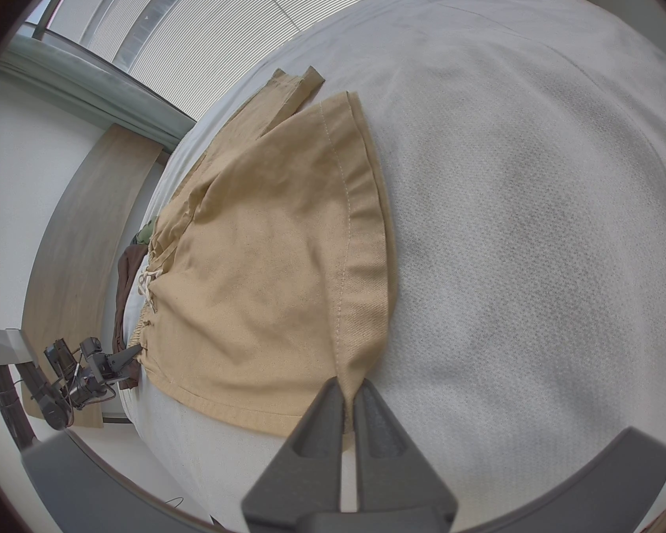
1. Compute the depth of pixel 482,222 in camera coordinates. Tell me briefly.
From the lens, pixel 482,222 is about 7.6 cm away.
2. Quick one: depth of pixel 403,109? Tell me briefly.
Looking through the camera, pixel 403,109 is about 11.8 cm away.
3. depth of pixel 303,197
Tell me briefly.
From the lens, pixel 303,197 is about 13.6 cm away.
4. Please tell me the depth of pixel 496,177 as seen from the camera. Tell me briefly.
The z-distance from the camera to pixel 496,177 is 7.5 cm.
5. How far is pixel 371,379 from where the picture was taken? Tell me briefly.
The z-distance from the camera to pixel 371,379 is 8.8 cm.
